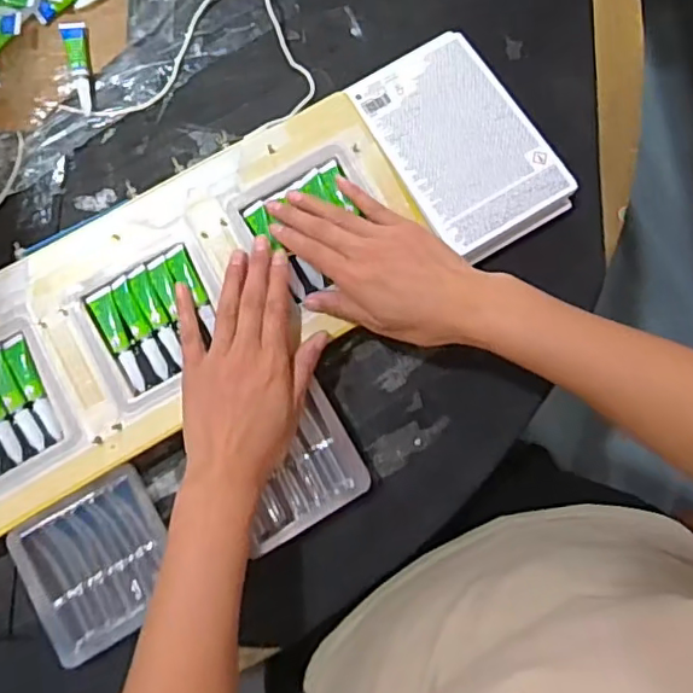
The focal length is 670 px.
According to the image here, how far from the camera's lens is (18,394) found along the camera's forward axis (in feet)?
1.660

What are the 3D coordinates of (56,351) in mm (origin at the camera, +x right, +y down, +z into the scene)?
(-216, -2, 504)

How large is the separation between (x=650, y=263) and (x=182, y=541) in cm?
120.3

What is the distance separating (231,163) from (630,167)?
0.338 meters

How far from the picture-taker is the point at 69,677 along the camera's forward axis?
21.28 inches

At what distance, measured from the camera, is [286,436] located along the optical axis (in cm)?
48.8

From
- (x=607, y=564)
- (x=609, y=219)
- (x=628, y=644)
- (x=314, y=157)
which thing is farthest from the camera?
(x=609, y=219)

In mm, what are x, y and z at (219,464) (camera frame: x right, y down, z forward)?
(-85, 70, 466)

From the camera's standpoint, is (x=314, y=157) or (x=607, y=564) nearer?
(x=607, y=564)

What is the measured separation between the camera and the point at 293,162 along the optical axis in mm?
507

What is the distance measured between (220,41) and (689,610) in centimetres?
49.9

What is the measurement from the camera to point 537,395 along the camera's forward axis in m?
0.557

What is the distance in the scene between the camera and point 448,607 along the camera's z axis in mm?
469

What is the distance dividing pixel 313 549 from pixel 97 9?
0.476m

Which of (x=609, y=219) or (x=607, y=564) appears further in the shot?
(x=609, y=219)

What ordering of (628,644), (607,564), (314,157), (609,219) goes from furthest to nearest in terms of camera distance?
(609,219)
(314,157)
(607,564)
(628,644)

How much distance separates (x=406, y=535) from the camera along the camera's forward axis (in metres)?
0.546

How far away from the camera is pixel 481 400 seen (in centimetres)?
54.8

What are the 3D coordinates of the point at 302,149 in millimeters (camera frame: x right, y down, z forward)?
(-35, -158, 508)

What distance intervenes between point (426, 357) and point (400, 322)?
0.265ft

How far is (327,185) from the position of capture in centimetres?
51.1

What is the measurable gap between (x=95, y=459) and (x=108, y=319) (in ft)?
0.325
